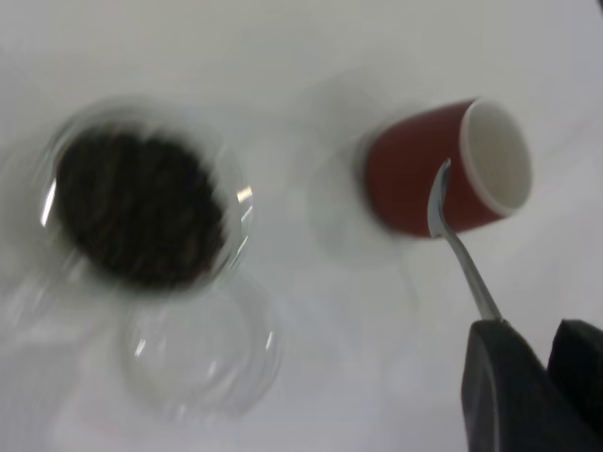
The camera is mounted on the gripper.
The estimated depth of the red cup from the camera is 14.9 inches.
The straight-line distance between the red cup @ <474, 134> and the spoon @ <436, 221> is 2.4 inches.
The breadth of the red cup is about 4.5 inches.
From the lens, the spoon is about 15.1 inches away.
